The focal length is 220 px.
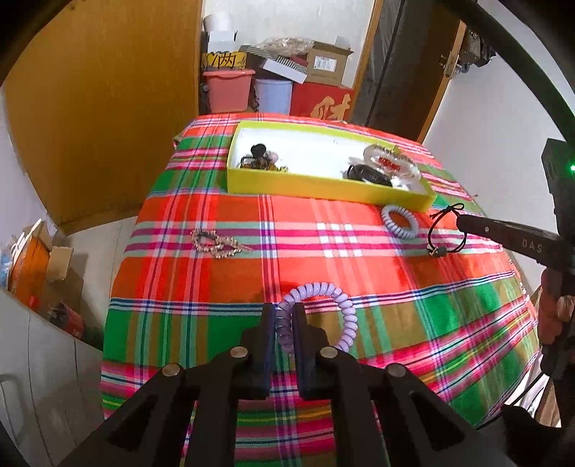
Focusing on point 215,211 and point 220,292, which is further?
point 215,211

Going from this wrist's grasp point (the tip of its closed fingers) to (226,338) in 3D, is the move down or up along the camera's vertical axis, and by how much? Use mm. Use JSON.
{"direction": "down", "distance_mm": 28}

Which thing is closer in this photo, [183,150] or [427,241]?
[427,241]

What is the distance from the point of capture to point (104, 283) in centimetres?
63.0

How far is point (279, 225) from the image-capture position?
0.716 ft

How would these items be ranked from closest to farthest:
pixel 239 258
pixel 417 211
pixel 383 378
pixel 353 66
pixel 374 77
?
pixel 383 378 < pixel 239 258 < pixel 417 211 < pixel 353 66 < pixel 374 77

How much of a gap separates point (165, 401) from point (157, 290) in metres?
0.13

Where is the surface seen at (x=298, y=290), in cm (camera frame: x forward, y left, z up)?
(13.9, -0.8, -2.5)

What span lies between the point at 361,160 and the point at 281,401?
35.4 centimetres

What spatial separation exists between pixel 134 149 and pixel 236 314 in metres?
0.77

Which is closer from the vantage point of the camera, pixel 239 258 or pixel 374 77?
pixel 239 258

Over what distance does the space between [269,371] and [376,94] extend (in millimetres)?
2100

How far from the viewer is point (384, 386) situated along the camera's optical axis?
0.06 meters

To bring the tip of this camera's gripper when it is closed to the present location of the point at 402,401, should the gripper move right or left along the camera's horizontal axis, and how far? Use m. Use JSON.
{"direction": "right", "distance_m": 0.036}

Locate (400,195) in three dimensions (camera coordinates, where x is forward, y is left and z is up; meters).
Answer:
(0.249, -0.148, 0.071)

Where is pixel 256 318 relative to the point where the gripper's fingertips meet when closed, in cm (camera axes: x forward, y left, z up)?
(2.9, 2.1, -1.6)

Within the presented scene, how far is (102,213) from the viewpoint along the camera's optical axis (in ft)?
2.38

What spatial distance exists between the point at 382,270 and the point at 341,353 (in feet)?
0.48

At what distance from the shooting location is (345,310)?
135mm

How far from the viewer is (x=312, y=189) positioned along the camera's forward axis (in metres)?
0.24

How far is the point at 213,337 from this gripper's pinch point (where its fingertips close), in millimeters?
60

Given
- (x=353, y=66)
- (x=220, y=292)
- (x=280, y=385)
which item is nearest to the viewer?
(x=280, y=385)

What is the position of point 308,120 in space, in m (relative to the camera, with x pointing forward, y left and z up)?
(0.417, -0.050, 0.281)

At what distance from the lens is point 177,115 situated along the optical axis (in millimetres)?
570

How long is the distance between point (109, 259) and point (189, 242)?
807mm

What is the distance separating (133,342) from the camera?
0.13 metres

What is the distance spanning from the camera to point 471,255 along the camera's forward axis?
240 mm
